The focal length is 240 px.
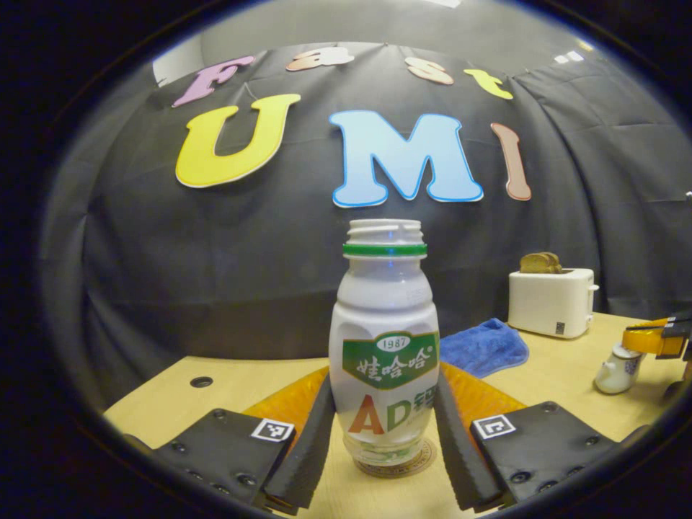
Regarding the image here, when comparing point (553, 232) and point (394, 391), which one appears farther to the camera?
point (553, 232)

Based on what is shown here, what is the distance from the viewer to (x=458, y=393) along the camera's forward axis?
85 millimetres

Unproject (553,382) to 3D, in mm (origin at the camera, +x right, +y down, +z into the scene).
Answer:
(320, 229, 203)

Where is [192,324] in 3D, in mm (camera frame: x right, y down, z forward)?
(-407, 184, 484)

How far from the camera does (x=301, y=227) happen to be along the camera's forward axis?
1.589 feet

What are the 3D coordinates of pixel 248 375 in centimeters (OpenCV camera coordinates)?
(-23.0, 28.7, 42.5)

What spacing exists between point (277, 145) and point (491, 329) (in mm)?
685

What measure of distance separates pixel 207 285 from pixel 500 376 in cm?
64.4

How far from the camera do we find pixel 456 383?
96 mm

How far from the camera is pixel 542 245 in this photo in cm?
55.0

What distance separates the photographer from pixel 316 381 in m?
0.113

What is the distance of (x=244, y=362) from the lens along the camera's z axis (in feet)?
1.625

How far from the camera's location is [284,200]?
1.575ft

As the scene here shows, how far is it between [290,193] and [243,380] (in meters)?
0.470

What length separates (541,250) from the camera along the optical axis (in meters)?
0.551

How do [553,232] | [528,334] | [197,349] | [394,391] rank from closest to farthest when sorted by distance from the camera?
[394,391]
[528,334]
[197,349]
[553,232]

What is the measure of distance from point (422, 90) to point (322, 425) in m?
0.846

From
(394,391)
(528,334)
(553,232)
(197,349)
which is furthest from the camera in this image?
(553,232)

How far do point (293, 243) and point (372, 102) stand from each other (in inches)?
18.84

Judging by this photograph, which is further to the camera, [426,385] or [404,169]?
[404,169]

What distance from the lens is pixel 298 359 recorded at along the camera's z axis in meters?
0.513

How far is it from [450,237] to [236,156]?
1.856 feet
